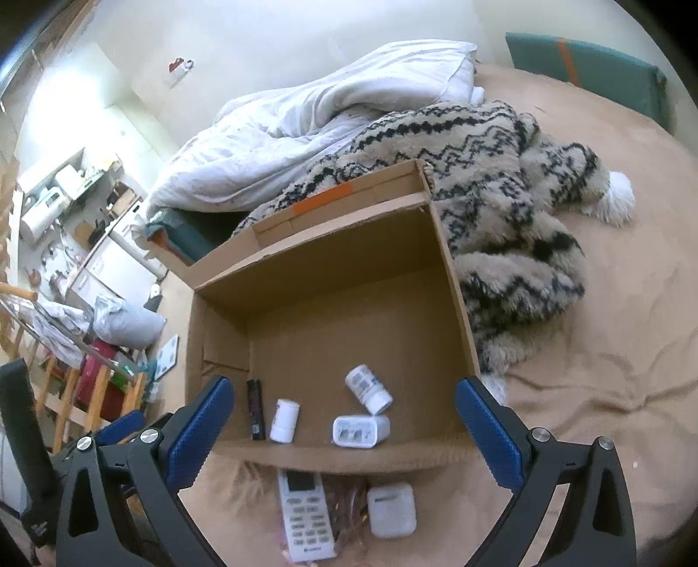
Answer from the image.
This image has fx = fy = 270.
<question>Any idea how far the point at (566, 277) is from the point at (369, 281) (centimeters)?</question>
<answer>21.0</answer>
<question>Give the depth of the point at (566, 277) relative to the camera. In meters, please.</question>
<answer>0.179</answer>
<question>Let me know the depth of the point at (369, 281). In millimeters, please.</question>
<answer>305</answer>
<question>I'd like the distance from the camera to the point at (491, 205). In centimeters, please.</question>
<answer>23.5</answer>
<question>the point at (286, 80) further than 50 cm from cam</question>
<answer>yes</answer>
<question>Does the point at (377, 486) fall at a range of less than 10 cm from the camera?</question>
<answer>no</answer>
